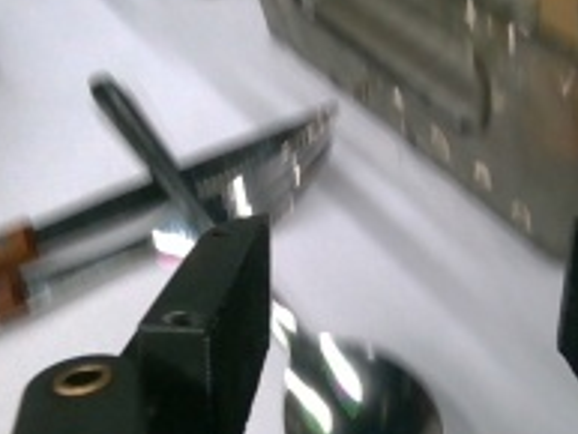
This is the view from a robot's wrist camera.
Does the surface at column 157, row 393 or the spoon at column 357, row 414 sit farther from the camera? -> The spoon at column 357, row 414 is further.
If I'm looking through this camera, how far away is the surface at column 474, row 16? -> 136 mm, roughly.
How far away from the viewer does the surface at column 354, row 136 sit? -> Roughly 217 mm.
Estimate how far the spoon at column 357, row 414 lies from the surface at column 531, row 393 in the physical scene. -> They're about 46 mm apart.
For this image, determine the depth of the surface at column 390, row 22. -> Roughly 169 mm from the viewpoint.
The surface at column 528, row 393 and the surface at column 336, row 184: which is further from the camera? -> It's the surface at column 336, row 184.
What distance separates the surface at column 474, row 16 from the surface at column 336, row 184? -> Estimated: 83 mm.
